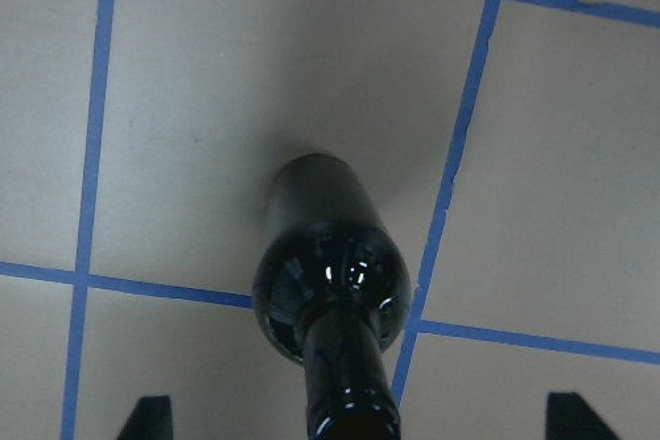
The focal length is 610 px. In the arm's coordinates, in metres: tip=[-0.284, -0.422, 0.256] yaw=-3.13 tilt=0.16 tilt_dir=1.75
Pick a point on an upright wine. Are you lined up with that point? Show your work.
Upright wine: pixel (338, 266)
Going straight down, the gripper lands at: (330, 266)
Gap right in the picture ≈ 0.004 m
Gap up in the picture ≈ -0.001 m
Picture right, in the arm's axes = (cos(yaw), sin(yaw)) = (cos(-3.13), sin(-3.13)) = (-1.000, -0.012)
Picture up, in the arm's axes = (-sin(yaw), cos(yaw)) = (0.012, -1.000)
Move = gap right * picture right + gap up * picture up = 0.004 * (-1.000, -0.012) + (-0.001) * (0.012, -1.000) = (-0.004, 0.001) m
New position = tip + move = (-0.284, -0.422) + (-0.004, 0.001) = (-0.288, -0.421) m
Length of the move = sqrt((-0.004)^2 + 0.001^2) = 0.004 m
Lined up (within 0.02 m)? 0.004 < 0.02, so yes
